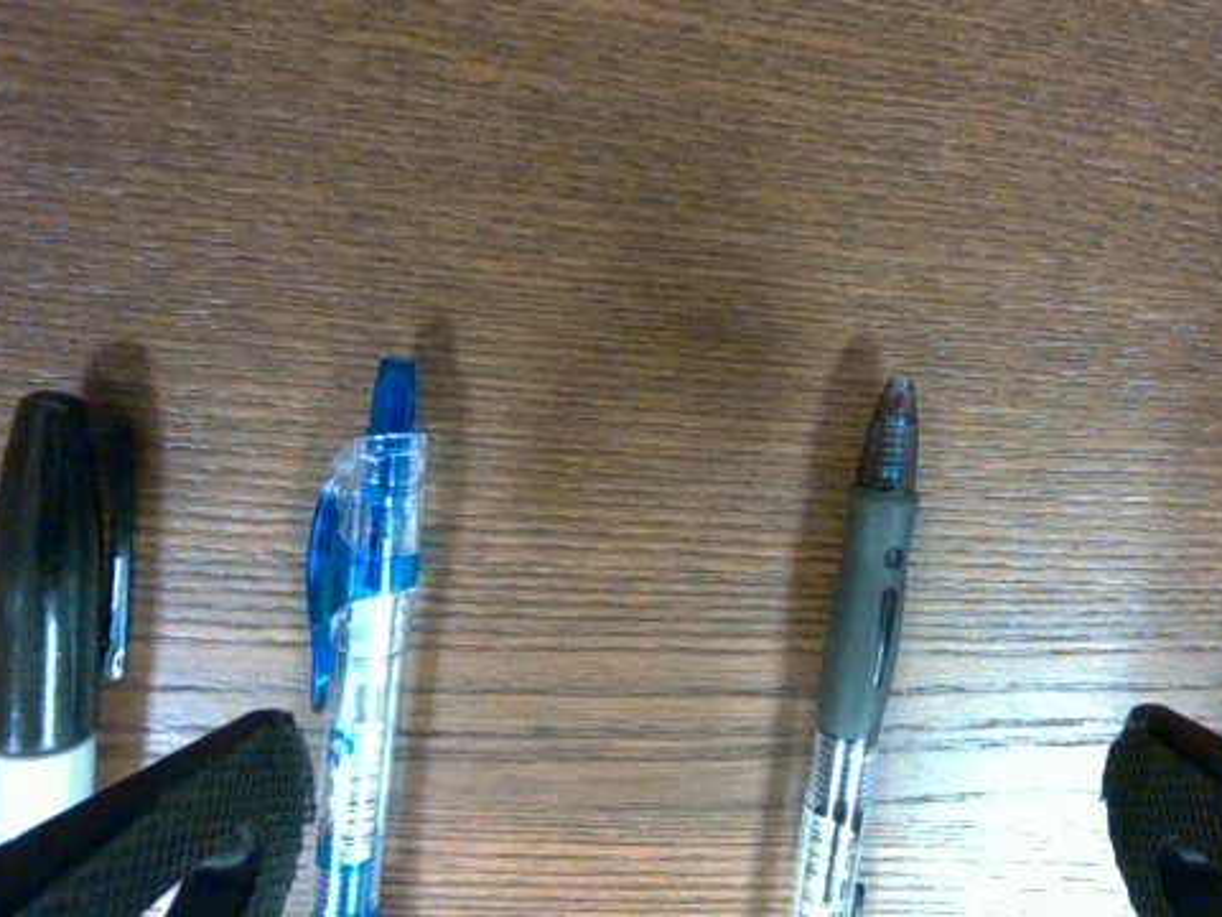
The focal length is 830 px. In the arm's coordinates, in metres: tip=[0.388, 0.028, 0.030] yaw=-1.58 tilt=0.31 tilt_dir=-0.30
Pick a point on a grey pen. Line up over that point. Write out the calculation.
Grey pen: pixel (874, 599)
Where the gripper would land: (693, 628)
Offset right in the picture ≈ 0.027 m
Offset up in the picture ≈ 0.007 m
Picture right, in the arm's axes = (cos(yaw), sin(yaw)) = (cos(-1.58), sin(-1.58)) = (-0.009, -1.000)
Picture up, in the arm's axes = (-sin(yaw), cos(yaw)) = (1.000, -0.009)
Move = offset right · picture right + offset up · picture up = 0.027 · (-0.009, -1.000) + 0.007 · (1.000, -0.009) = (0.007, -0.027) m
New position = tip + move = (0.388, 0.028) + (0.007, -0.027) = (0.395, 0.001) m
Distance to move = √(0.007² + (-0.027)²) = 0.028 m
Lined up already (within 0.02 m)? 0.028 ≥ 0.02, so no
